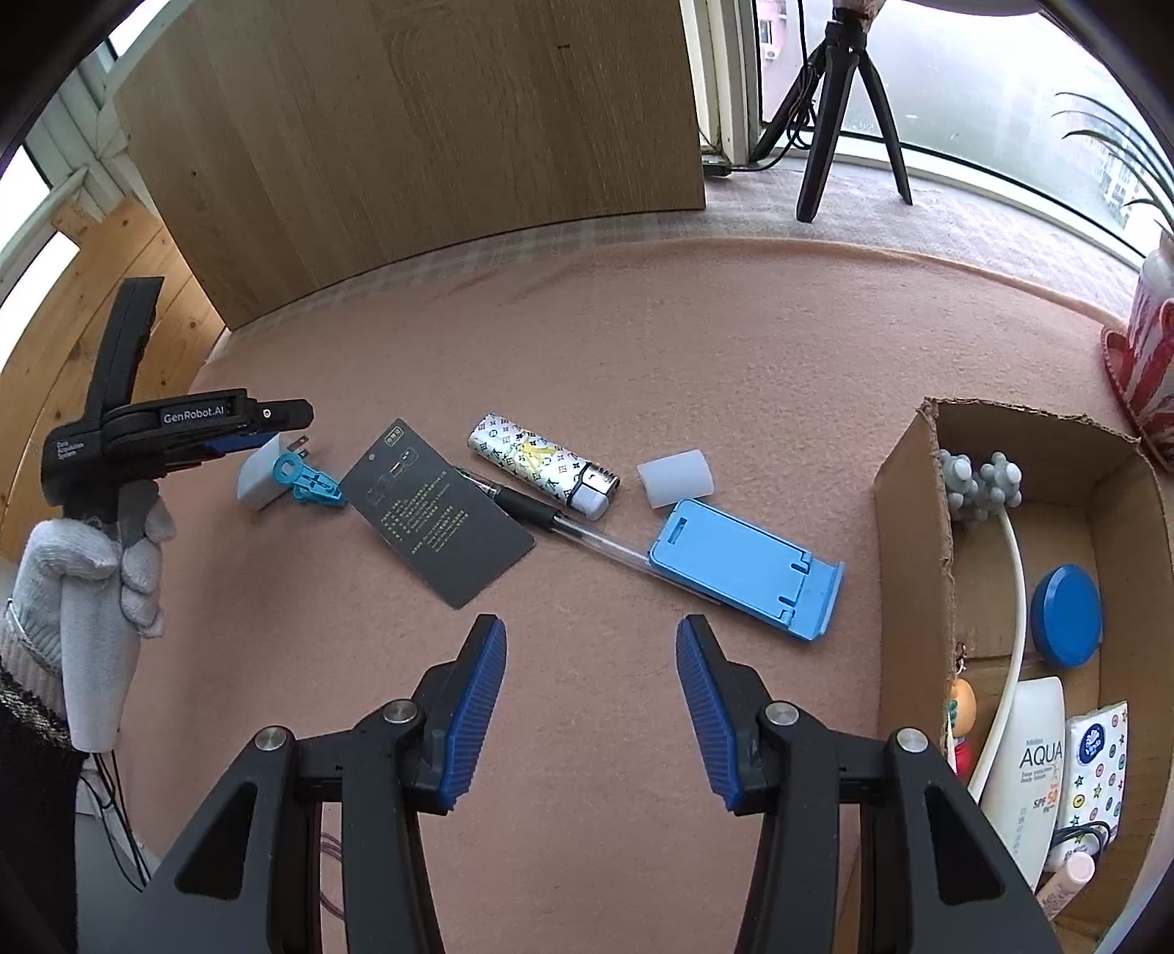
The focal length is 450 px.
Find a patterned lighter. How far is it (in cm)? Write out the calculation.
Location: (544, 465)
Edges: (531, 484), (553, 443)
Size in the image = √((553 - 531)² + (484 - 443)²) = 47 px
Real size ≈ 2.2 cm
Depth = focal length × real size / size in the image = 450 × 2.2 / 47 = 21.1 cm
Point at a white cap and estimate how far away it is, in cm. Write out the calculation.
Location: (674, 478)
Edges: (644, 488), (710, 470)
Size in the image = √((710 - 644)² + (488 - 470)²) = 68 px
Real size ≈ 3.0 cm
Depth = focal length × real size / size in the image = 450 × 3.0 / 68 = 19.9 cm
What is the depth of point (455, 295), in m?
0.296
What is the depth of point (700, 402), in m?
0.218
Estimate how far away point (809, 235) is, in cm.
26.0
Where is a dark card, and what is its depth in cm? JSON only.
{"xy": [436, 514], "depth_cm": 20.8}
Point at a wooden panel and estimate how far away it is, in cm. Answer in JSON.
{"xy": [411, 147], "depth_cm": 25.1}
